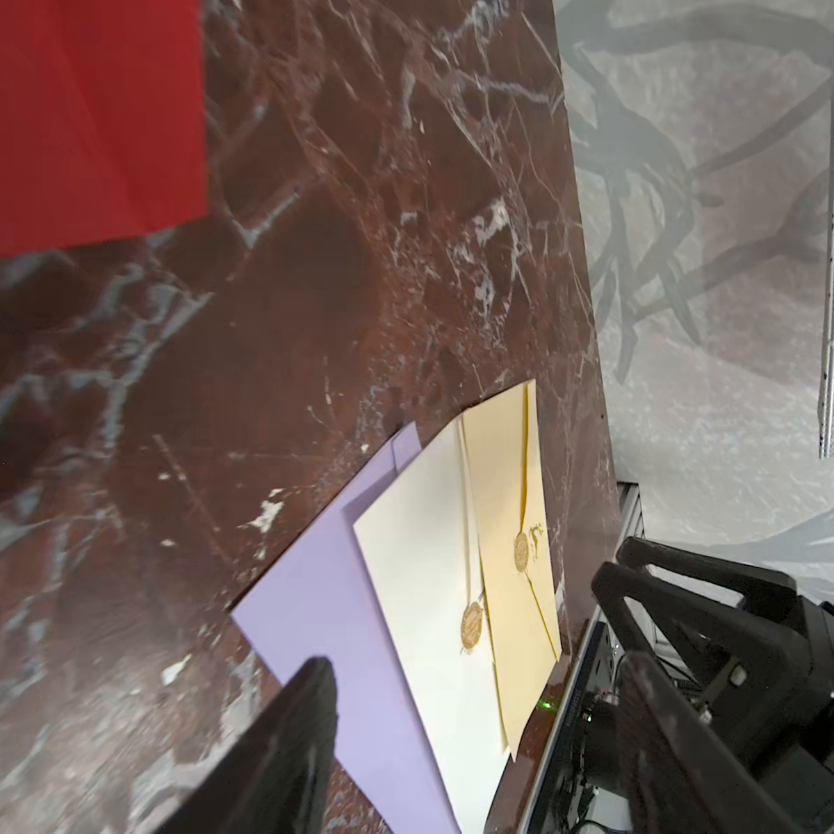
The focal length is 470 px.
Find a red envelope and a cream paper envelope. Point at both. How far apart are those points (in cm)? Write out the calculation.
Red envelope: at (10, 119), depth ~ 11.0 cm
Cream paper envelope: at (501, 436), depth ~ 31.7 cm
Difference in the image plane ~ 14.9 cm
Depth difference = 31.7 - 11.0 = 20.7 cm
Distance = sqrt(difference in the image plane**2 + depth difference**2) = sqrt(14.9**2 + 20.7**2) = 25.5 cm
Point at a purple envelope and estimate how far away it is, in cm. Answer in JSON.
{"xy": [311, 612], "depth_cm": 18.3}
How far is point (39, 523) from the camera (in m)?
0.115
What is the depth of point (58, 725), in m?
0.118
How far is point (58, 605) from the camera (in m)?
0.118
